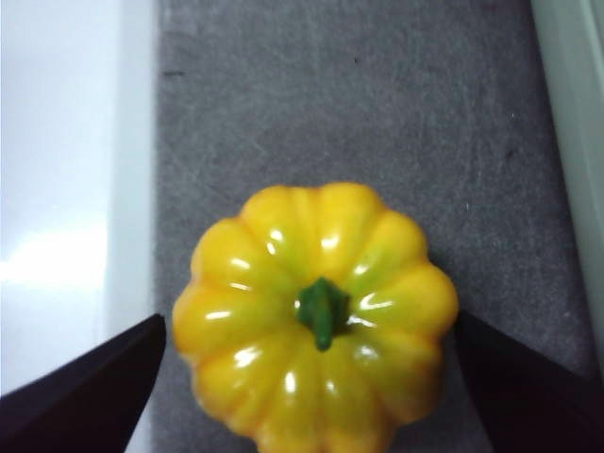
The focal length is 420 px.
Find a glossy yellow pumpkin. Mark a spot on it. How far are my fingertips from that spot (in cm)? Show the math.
Where the fingertips would meet: at (312, 327), depth ~ 12.3 cm
Glossy yellow pumpkin: at (311, 316), depth ~ 10.2 cm
Ahead = object depth - fingertip depth = 10.2 - 12.3 = -2.1 cm
Right of the fingertips ~ 0.0 cm
Down from the fingertips ~ -0.8 cm
Total distance = sqrt(ahead**2 + right**2 + down**2) = sqrt((-2.1)**2 + 0.0**2 + (-0.8)**2) = 2.2 cm
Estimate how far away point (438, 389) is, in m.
0.109
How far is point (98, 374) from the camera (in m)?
0.090
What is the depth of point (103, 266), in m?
0.166
